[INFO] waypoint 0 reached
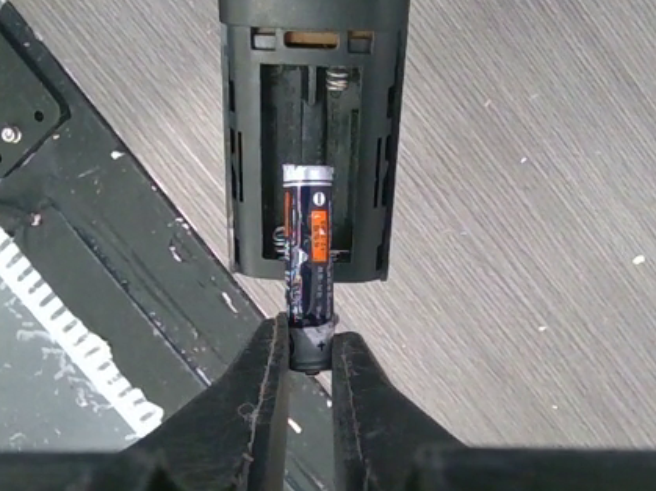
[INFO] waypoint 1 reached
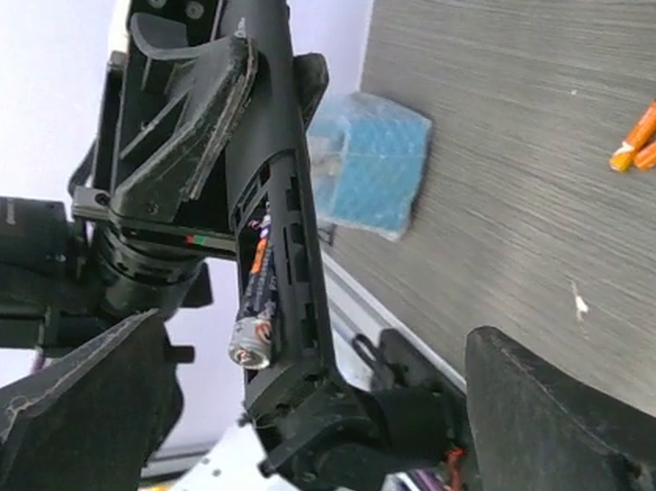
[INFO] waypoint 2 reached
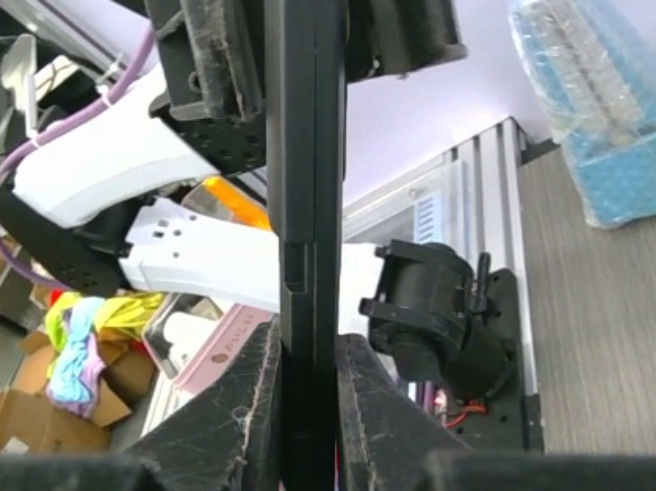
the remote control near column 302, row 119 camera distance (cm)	10.2
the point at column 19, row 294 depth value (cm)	376.8
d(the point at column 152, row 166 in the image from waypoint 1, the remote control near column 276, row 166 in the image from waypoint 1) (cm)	6.0
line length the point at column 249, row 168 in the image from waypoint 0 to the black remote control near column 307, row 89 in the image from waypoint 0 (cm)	2.2
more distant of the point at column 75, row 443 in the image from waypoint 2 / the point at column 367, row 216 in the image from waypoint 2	point at column 75, row 443 in the image from waypoint 2
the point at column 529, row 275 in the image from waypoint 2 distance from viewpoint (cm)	60.3
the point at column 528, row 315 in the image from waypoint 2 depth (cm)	57.9
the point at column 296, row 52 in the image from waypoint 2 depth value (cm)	9.9
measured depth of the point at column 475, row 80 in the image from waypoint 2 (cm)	72.5
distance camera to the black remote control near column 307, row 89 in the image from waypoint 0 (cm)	14.7
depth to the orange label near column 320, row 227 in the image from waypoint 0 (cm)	13.8
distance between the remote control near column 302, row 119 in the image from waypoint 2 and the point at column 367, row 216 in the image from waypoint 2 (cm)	74.3
